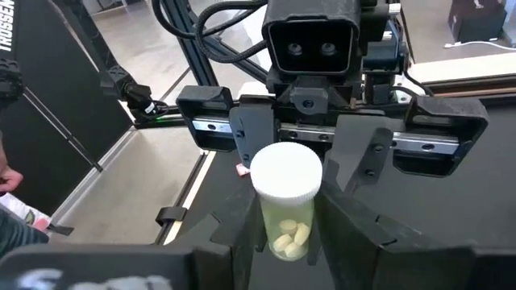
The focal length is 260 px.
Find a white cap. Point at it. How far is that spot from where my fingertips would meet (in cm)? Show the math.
Where the fingertips would meet: pixel (284, 190), depth ≈ 10.9 cm
White cap: pixel (285, 168), depth ≈ 9.8 cm
Ahead = object depth - fingertip depth = 9.8 - 10.9 = -1.1 cm
Right of the fingertips ≈ 0.0 cm
Down from the fingertips ≈ -1.0 cm
Distance = sqrt(ahead^2 + right^2 + down^2) = sqrt((-1.1)^2 + 0.0^2 + (-1.0)^2) = 1.5 cm
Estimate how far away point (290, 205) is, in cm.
9.4
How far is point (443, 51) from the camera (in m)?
2.134
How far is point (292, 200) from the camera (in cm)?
9.1
